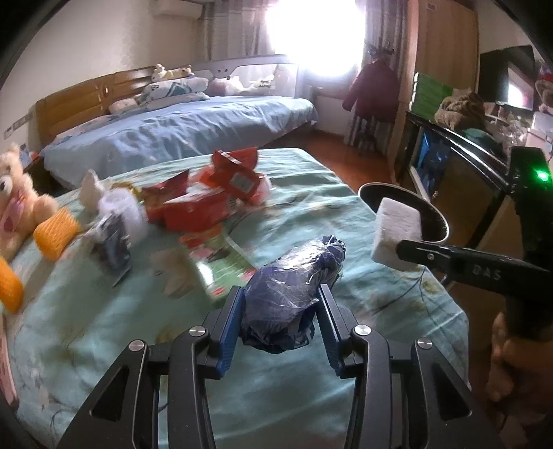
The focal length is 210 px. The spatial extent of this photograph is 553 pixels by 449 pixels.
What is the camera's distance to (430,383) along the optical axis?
4.2cm

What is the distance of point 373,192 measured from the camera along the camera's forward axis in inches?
16.72

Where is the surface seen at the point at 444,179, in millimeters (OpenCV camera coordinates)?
(567, -198, 549)

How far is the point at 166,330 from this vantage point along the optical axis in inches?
5.89

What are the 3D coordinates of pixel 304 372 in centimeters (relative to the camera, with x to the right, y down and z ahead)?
(1.9, 10.1, 13.5)

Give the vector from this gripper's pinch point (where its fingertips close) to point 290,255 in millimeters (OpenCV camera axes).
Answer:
(7, -23, 0)

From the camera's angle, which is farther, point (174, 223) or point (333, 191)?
point (333, 191)

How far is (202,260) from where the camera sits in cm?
17.6

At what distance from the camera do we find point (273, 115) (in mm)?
1040

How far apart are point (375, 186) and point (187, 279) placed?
40.7 centimetres

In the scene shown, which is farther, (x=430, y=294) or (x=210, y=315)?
(x=430, y=294)

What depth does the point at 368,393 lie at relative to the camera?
0.147 feet

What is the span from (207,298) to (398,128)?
2142 mm

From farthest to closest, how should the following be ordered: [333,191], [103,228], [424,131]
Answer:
[424,131], [333,191], [103,228]

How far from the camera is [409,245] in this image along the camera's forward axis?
0.542 feet

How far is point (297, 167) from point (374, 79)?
2.006m

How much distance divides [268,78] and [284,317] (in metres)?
2.253

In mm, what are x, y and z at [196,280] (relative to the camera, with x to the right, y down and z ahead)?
(-80, 42, 192)

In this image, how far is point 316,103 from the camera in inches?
89.76

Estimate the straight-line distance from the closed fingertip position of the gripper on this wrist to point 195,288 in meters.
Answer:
0.096

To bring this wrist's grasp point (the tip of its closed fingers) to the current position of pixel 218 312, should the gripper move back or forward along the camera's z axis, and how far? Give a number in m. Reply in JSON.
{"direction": "back", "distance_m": 0.041}

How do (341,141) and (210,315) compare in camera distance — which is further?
(341,141)

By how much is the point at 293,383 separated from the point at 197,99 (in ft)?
6.595

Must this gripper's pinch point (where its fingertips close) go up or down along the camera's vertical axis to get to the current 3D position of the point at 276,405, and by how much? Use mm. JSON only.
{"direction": "down", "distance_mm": 83}

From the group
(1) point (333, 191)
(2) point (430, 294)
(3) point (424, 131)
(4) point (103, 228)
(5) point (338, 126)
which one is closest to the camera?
(4) point (103, 228)

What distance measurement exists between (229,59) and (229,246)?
241.8 cm

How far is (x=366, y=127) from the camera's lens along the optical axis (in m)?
2.087
